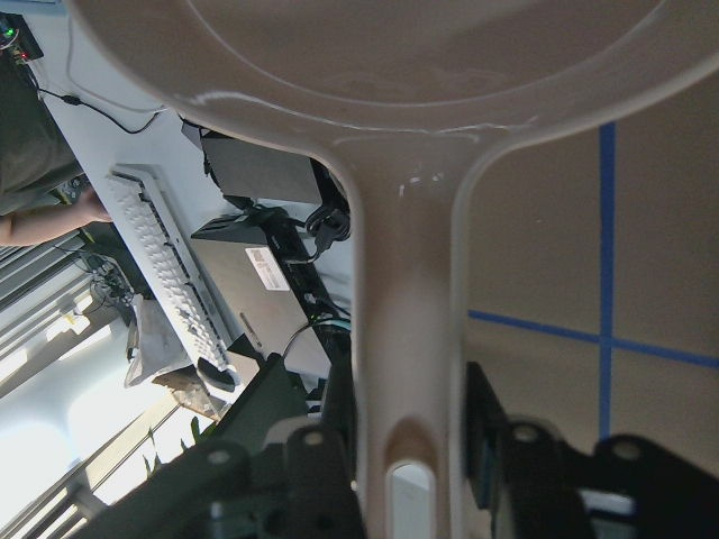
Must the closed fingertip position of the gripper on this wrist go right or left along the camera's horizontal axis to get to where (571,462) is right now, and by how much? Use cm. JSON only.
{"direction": "right", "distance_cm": 2.7}

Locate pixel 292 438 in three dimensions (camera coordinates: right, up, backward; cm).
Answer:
(-1.6, -3.5, -10.8)

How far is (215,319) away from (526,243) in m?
0.628

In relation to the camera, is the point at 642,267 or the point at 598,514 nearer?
the point at 598,514

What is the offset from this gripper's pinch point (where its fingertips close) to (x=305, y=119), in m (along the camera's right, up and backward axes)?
(-0.031, 0.084, -0.003)

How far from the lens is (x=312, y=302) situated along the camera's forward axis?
0.618 metres

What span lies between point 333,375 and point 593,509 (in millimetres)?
70

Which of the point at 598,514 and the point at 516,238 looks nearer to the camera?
the point at 598,514

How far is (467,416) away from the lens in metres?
0.130

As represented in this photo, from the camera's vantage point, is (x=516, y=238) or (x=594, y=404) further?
(x=594, y=404)

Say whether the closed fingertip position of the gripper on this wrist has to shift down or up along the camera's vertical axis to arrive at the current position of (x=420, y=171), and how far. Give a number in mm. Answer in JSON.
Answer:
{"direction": "up", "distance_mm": 64}

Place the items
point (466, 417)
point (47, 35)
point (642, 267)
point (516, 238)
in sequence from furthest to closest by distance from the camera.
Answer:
point (47, 35)
point (516, 238)
point (642, 267)
point (466, 417)

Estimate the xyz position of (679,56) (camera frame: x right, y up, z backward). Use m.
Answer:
(0.084, 0.057, -0.141)

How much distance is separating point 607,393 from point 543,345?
6.2cm

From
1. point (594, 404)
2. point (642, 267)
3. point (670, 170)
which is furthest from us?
point (594, 404)

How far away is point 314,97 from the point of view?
17.9 centimetres

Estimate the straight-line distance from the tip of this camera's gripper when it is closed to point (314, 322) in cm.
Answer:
46.5

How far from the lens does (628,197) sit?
325 millimetres

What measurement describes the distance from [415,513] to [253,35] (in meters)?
0.160

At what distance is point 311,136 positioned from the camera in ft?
0.487

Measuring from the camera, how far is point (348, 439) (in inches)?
4.90

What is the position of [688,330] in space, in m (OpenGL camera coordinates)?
(0.215, -0.043, -0.353)

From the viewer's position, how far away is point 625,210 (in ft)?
1.085

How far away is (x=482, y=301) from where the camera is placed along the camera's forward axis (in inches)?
16.86

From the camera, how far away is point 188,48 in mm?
171

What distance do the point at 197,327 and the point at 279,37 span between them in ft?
2.575

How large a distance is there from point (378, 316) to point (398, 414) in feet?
0.087
